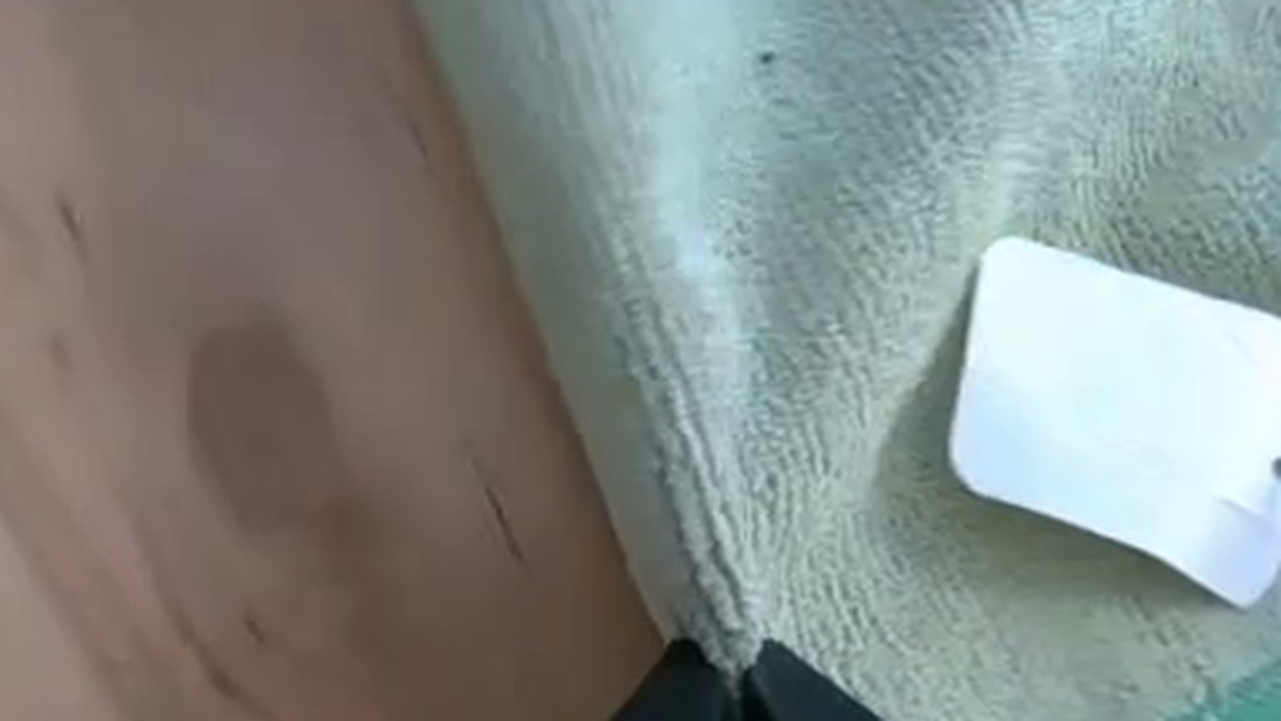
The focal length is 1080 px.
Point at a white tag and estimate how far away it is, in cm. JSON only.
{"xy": [1142, 418], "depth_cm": 13.0}
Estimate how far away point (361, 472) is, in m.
0.128
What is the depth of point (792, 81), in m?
0.129
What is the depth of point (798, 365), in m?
0.126
